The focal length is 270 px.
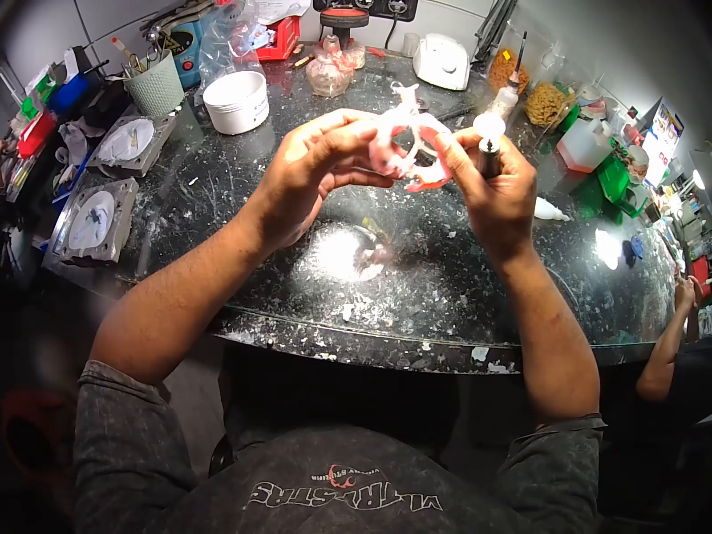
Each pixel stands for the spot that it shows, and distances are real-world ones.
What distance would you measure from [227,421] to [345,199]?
44.4cm

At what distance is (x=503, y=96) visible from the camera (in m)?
0.351

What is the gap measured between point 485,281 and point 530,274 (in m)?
0.086

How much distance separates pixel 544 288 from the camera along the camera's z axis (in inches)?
8.27

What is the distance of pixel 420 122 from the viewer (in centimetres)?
20.4

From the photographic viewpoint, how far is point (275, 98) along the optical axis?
0.370m

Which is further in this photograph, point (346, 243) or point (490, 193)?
point (346, 243)

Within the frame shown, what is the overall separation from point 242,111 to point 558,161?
56.8 cm

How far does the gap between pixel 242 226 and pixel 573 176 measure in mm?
587

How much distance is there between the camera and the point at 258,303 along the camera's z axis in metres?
0.261

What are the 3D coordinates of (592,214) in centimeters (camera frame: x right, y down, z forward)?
(45.6, -9.5, 37.1)

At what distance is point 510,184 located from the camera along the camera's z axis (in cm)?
18.5

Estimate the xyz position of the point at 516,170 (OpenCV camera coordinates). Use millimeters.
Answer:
(128, -75, 180)

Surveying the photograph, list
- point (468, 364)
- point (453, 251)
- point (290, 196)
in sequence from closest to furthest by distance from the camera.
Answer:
point (290, 196)
point (468, 364)
point (453, 251)

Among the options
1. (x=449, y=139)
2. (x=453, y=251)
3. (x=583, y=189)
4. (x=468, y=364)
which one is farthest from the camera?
(x=583, y=189)

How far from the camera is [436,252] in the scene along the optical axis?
0.301 metres

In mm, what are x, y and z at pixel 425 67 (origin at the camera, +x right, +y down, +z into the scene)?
(136, -373, 402)

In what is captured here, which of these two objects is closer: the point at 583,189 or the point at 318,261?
the point at 318,261

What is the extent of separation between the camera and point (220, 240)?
0.198 metres

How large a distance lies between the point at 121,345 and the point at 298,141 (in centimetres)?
23.5

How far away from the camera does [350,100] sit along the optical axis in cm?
38.1

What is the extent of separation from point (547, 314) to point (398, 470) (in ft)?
0.788

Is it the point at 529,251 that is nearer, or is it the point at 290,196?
the point at 290,196
